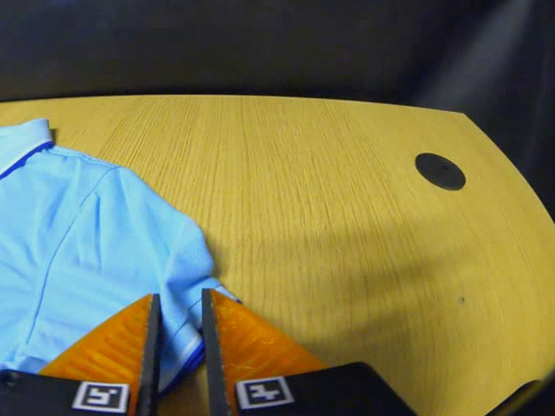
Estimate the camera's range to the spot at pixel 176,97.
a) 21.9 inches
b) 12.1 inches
b
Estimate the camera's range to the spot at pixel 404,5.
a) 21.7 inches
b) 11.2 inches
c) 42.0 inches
b
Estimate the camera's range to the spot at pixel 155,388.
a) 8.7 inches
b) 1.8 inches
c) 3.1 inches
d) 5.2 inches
c
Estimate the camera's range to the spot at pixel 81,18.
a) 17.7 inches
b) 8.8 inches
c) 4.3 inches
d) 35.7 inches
b
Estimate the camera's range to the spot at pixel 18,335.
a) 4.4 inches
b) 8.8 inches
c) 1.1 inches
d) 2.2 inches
a
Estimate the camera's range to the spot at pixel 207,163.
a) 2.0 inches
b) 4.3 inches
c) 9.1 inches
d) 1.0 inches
c
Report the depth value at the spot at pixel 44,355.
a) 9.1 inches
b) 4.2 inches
b
